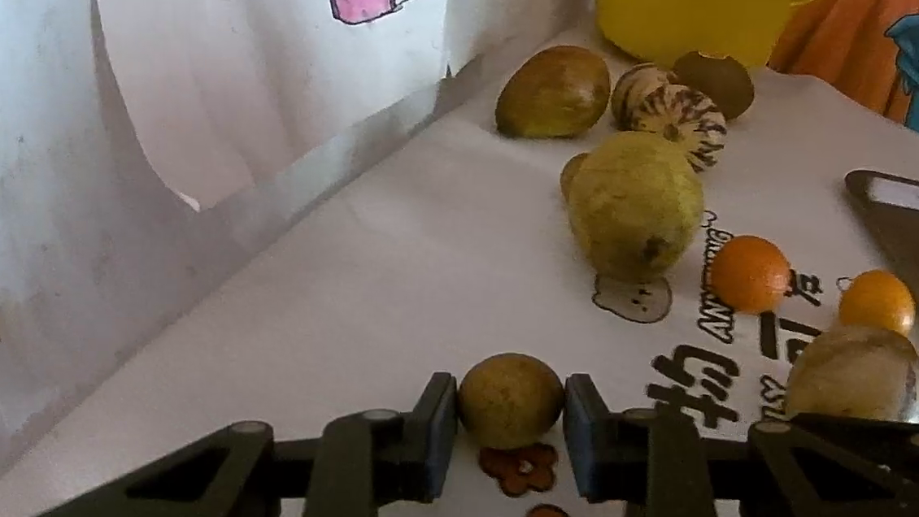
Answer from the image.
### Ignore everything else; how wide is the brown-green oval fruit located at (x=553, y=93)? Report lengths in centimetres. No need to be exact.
6 cm or so.

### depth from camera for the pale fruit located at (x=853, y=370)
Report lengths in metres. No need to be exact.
The depth is 0.15 m.

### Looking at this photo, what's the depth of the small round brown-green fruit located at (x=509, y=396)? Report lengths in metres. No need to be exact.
I'd say 0.14 m.

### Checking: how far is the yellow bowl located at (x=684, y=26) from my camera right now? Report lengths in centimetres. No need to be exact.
I'd estimate 44 cm.

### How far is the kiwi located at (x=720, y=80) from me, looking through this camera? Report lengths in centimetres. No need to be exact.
Roughly 40 cm.

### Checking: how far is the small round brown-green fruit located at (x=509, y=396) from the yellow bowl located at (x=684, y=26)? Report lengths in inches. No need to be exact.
Estimated: 15 in.

